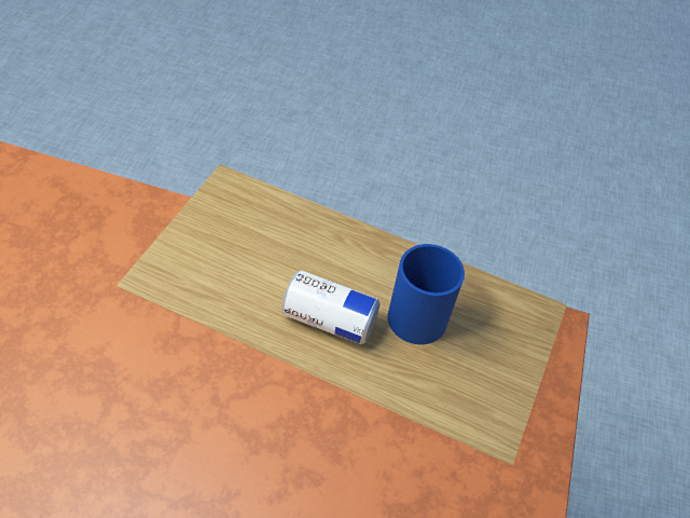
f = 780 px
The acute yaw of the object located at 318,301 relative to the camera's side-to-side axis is 21°.
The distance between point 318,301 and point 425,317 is 14.3 centimetres.
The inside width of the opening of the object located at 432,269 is 7.8 centimetres.
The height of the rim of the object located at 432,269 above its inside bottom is 11.2 centimetres.
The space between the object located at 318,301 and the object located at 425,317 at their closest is 1.6 centimetres.
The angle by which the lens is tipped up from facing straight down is 40°.
